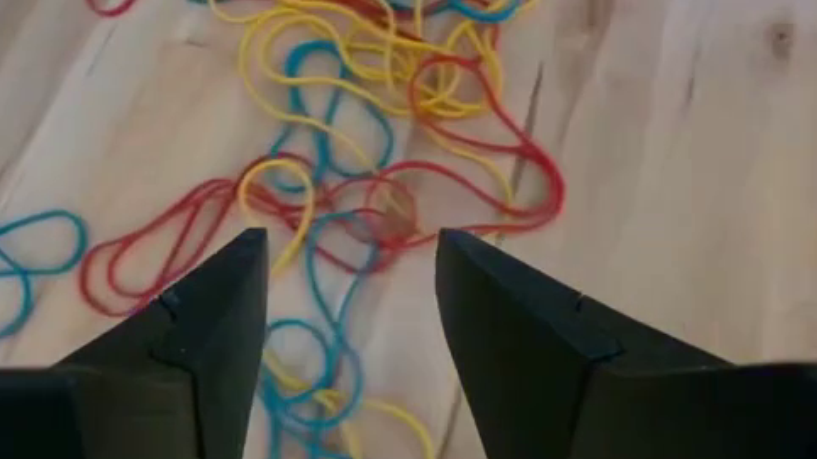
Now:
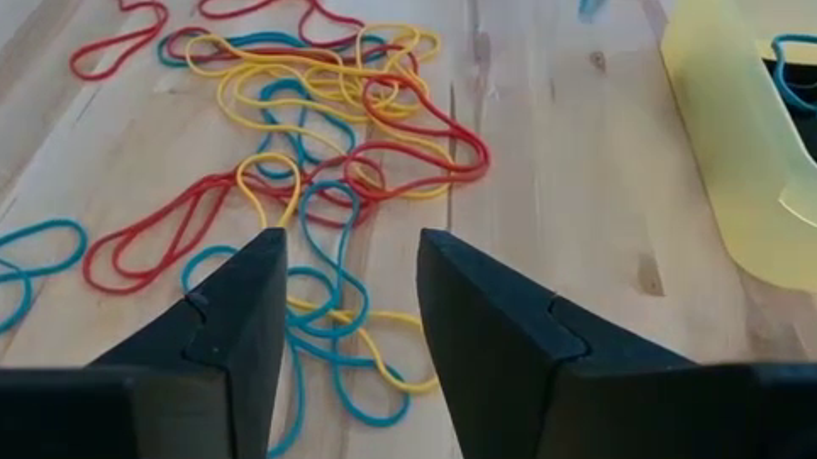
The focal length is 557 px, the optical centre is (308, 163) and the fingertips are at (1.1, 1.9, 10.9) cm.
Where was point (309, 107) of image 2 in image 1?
[342, 88]
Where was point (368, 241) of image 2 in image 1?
[381, 297]
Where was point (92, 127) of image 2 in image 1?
[102, 86]
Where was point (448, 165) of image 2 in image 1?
[504, 203]
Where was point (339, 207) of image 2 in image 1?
[356, 242]
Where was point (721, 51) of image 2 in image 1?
out of view
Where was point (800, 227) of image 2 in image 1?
out of view
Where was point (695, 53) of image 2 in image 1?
out of view
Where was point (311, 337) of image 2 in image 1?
[293, 422]
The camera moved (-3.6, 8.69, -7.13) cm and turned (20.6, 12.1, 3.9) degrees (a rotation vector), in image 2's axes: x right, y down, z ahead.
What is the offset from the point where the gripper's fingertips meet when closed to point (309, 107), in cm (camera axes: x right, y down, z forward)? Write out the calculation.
Same point in image 1: (342, 88)
Lens distortion: small
Corrected for the turn = (342, 88) rotated by (-20.6, -12.1, -3.9) degrees = (224, 294)
Disparity in y = 294 − 107 = 187 px
Pixels from centre = 294 − 163 = 131 px
Depth = (focal length × move down − pixels from centre × move ahead) ÷ disparity = (557 × 8.69 − 131 × (-7.13)) ÷ 187 = (4840.33 − (-934.03)) ÷ 187 = 5774.36 ÷ 187 = 30.9 cm
Right of the camera = (x − centre x) × depth ÷ focal length = (309 − 308) × 30.9 ÷ 557 = 0.1 cm
Down from the camera = (y − centre y) × depth ÷ focal length = (107 − 163) × 30.9 ÷ 557 = -3.1 cm
Offset = (right, down, depth) − fingertips = (0.1, -3.1, 30.9) − (1.1, 1.9, 10.9) = (-1.0, -5.0, 20.0) cm
Between the fingers? no
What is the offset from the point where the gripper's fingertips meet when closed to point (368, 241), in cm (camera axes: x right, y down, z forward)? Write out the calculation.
Same point in image 1: (381, 297)
Lens distortion: small
Corrected for the turn = (381, 297) rotated by (-20.6, -12.1, -3.9) degrees = (282, 536)
Disparity in y = 536 − 241 = 295 px
Pixels from centre = 536 − 163 = 373 px
Depth = (focal length × move down − pixels from centre × move ahead) ÷ disparity = (557 × 8.69 − 373 × (-7.13)) ÷ 295 = (4840.33 − (-2659.49)) ÷ 295 = 7499.82 ÷ 295 = 25.4 cm
Right of the camera = (x − centre x) × depth ÷ focal length = (368 − 308) × 25.4 ÷ 557 = 2.7 cm
Down from the camera = (y − centre y) × depth ÷ focal length = (241 − 163) × 25.4 ÷ 557 = 3.6 cm
Offset = (right, down, depth) − fingertips = (2.7, 3.6, 25.4) − (1.1, 1.9, 10.9) = (1.6, 1.7, 14.5) cm
Between the fingers? no
